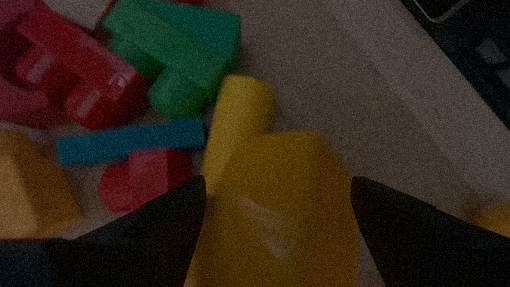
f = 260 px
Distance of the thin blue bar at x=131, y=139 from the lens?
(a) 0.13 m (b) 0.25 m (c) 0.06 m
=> a
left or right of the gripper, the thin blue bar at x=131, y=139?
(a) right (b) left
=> b
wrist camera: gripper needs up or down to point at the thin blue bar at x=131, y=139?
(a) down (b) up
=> b
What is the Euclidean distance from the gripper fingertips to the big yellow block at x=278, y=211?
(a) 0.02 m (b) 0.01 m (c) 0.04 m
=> a
